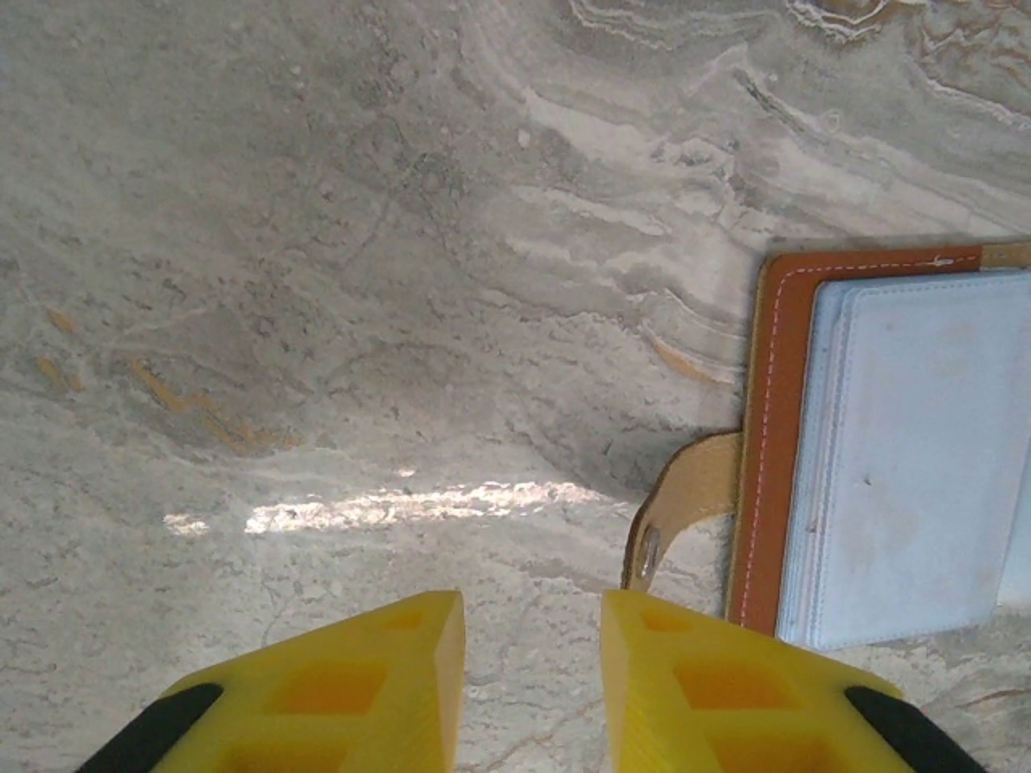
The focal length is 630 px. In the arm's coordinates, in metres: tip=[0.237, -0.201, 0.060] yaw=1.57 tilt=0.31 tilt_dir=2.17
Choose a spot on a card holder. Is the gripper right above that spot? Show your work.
Card holder: at (770, 403)
Spot straight below the gripper: (475, 490)
Gap right in the image ≈ 0.067 m
Gap up in the image ≈ 0.016 m
Image right, in the arm's axes = (cos(yaw), sin(yaw)) = (cos(1.57), sin(1.57)) = (0.001, 1.000)
Image up, in the arm's axes = (-sin(yaw), cos(yaw)) = (-1.000, 0.001)
Move = gap right × image right + gap up × image up = 0.067 × (0.001, 1.000) + 0.016 × (-1.000, 0.001) = (-0.016, 0.067) m
Target = tip + move = (0.237, -0.201) + (-0.016, 0.067) = (0.221, -0.134) m
Distance to move = √((-0.016)² + 0.067²) = 0.069 m
Lined up (within 0.02 m)? 0.069 ≥ 0.02, so no
